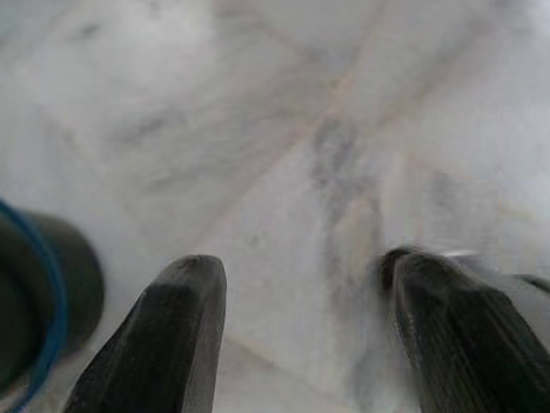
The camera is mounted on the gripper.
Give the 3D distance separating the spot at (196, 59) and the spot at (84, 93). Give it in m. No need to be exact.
~0.17 m
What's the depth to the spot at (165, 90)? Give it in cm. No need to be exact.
The camera is 68 cm from the spot at (165, 90).
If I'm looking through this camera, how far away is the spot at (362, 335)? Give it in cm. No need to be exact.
Roughly 61 cm.
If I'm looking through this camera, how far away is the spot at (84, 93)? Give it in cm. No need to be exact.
Roughly 70 cm.
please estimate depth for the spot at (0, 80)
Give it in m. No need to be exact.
Its depth is about 0.72 m.
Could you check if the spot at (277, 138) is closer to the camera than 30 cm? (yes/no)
No
